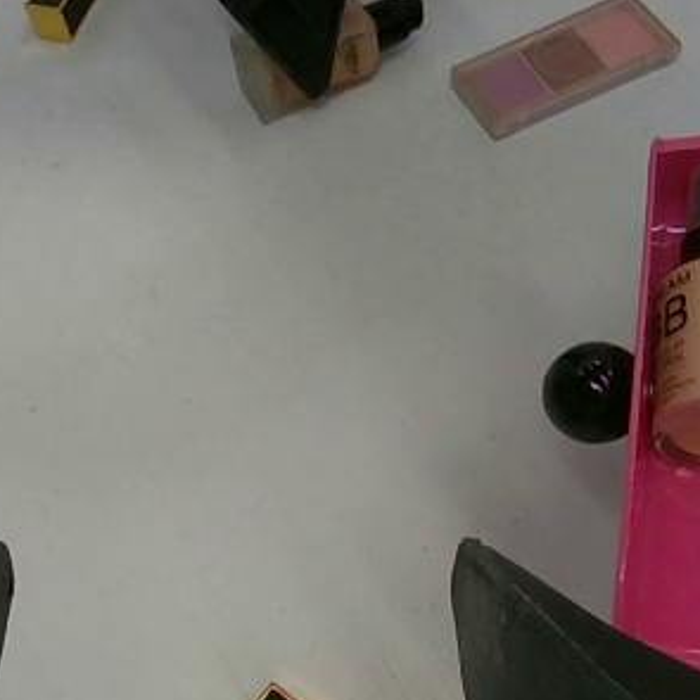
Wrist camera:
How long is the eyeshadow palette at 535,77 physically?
109mm
